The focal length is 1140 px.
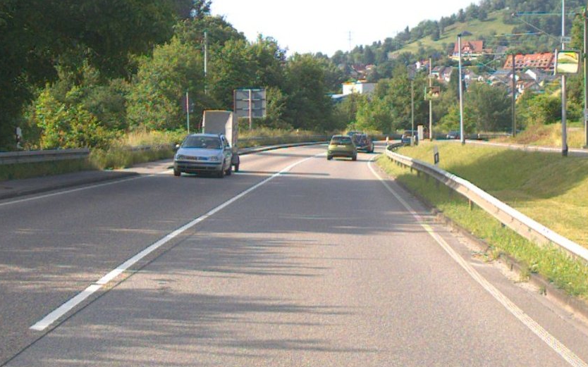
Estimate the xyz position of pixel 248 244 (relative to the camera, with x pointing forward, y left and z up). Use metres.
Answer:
(16.57, 0.66, -0.83)

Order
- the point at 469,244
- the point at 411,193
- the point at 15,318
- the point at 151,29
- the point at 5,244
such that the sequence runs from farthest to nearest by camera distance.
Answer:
the point at 151,29
the point at 411,193
the point at 469,244
the point at 5,244
the point at 15,318

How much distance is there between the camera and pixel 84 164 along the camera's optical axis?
38.1m

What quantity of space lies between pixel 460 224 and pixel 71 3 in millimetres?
18170

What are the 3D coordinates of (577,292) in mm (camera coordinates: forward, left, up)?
(10843, -2662, -975)

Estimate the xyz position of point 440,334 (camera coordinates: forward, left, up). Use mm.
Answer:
(9291, -1180, -1166)

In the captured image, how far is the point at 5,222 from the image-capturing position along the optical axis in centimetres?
1896

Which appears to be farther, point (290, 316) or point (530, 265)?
point (530, 265)

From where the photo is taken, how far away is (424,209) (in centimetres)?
2536

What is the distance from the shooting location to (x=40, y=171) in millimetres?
32572

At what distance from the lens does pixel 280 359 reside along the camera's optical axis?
7985 millimetres

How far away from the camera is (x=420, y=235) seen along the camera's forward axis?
18538mm

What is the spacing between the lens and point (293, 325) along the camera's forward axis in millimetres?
9504

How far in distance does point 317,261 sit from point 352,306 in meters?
3.67

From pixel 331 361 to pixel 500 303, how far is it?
3581mm

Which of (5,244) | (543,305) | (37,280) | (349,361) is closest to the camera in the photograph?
(349,361)

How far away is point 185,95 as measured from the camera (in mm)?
63453

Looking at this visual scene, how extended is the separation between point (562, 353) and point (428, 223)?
41.3 feet

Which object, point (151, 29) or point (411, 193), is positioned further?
point (151, 29)

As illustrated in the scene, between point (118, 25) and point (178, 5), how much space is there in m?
4.09

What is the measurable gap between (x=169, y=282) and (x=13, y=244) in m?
4.24

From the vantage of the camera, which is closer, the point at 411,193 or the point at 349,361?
the point at 349,361

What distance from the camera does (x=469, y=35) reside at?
4786 cm
